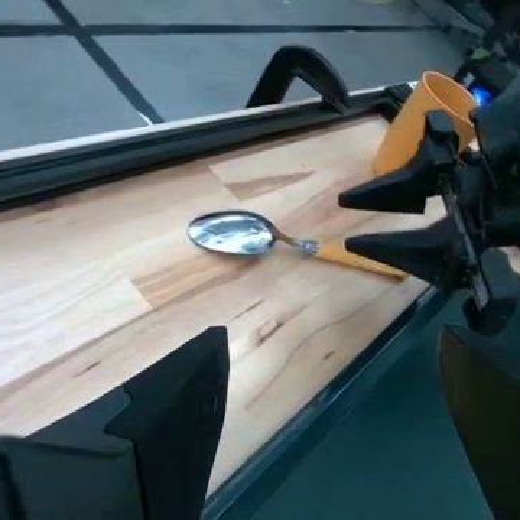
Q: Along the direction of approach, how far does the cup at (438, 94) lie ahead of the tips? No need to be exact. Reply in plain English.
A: Looking down the gripper's axis, the fingertips are behind the cup at (438, 94) by 39 centimetres.
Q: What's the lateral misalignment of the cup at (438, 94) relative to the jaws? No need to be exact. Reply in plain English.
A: The side-to-side move that centers the gripper on the cup at (438, 94) is 13 centimetres right.
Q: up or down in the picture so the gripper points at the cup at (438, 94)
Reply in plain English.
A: To aim directly at the cup at (438, 94), the end effector must shift, in its own camera frame, up.
